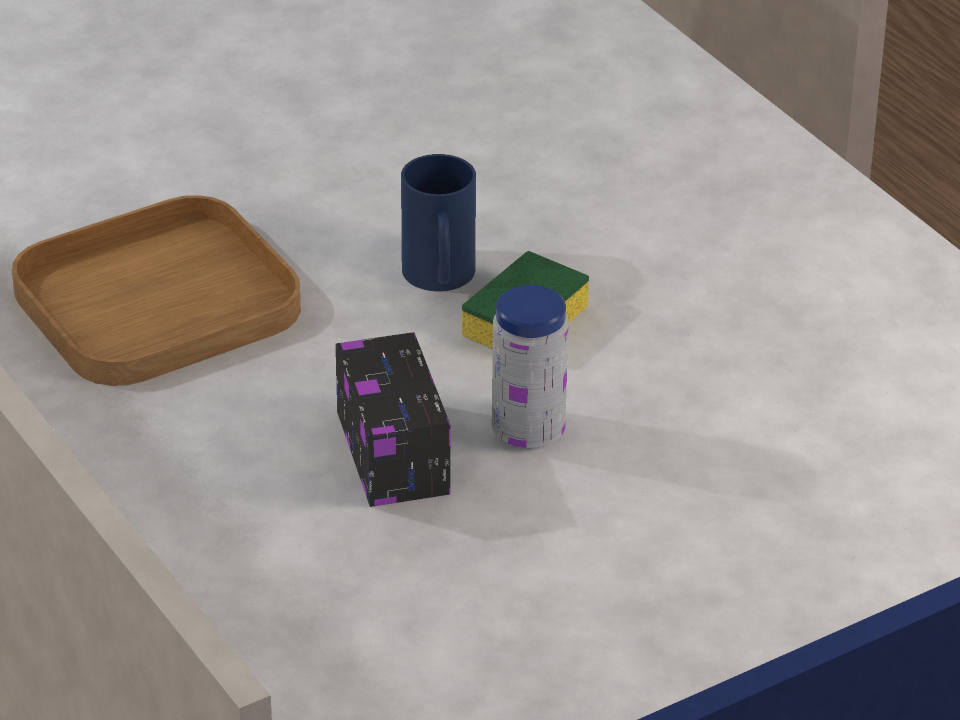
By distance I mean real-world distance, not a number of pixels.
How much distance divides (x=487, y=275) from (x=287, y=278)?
0.188 metres

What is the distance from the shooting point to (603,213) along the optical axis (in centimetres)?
297.7

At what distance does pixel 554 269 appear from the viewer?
284.4 cm

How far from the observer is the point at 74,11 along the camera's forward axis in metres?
3.265

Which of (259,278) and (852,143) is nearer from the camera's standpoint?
(259,278)

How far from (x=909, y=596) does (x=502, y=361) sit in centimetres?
39.7

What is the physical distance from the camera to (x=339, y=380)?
8.827ft

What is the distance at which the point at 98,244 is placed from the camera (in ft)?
9.588

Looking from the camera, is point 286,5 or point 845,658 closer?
point 845,658

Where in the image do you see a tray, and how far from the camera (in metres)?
(155, 289), 2.869 metres

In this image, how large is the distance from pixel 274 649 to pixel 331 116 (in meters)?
0.782

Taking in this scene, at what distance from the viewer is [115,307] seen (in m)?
2.846

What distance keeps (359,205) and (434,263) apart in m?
0.161

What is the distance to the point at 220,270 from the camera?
2894 millimetres

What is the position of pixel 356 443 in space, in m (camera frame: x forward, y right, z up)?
(2.649, -0.106, -0.071)

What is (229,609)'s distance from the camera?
2526 mm

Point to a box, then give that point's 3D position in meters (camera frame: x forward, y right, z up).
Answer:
[393,419], at (2.599, -0.073, -0.050)

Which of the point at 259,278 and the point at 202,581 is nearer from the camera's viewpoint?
the point at 202,581

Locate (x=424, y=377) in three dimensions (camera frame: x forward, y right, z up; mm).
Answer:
(2645, -47, -15)
